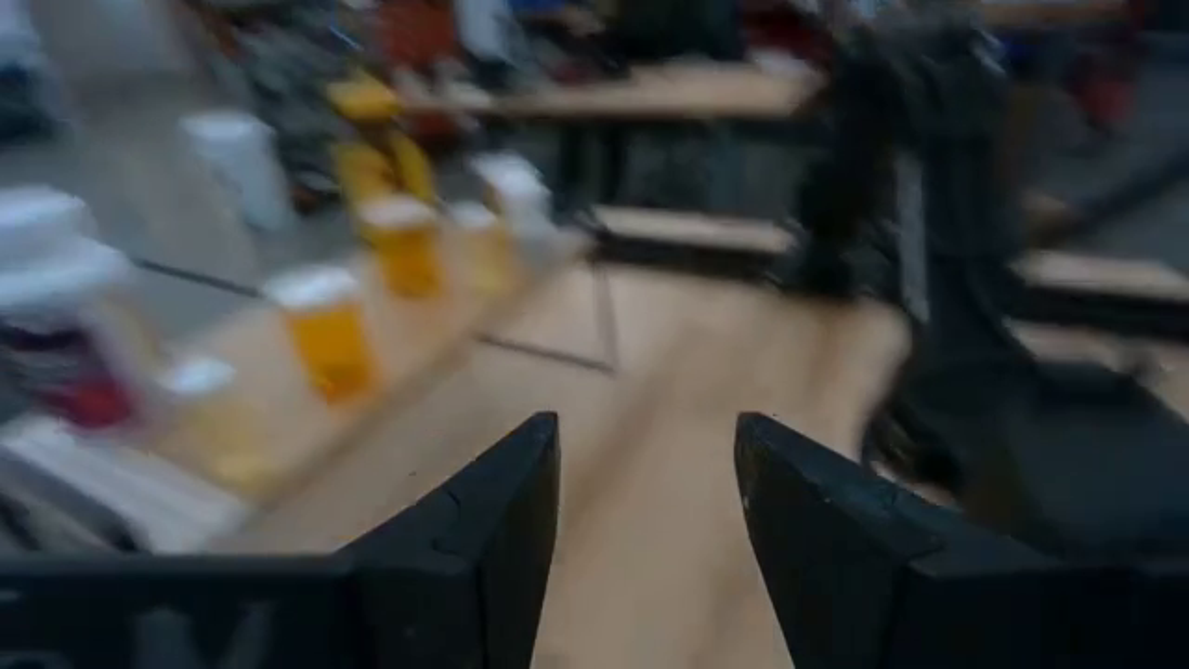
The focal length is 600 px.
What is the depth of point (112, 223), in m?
3.923
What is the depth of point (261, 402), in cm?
37.2
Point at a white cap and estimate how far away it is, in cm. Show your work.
Location: (398, 212)
Opposite edges: (359, 212), (435, 212)
Size in pixels = 435 - 359 = 76 px
True size ≈ 6.0 cm
Depth = focal length * true size / size in pixels = 600 * 6.0 / 76 = 47.4 cm
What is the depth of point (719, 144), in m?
2.543
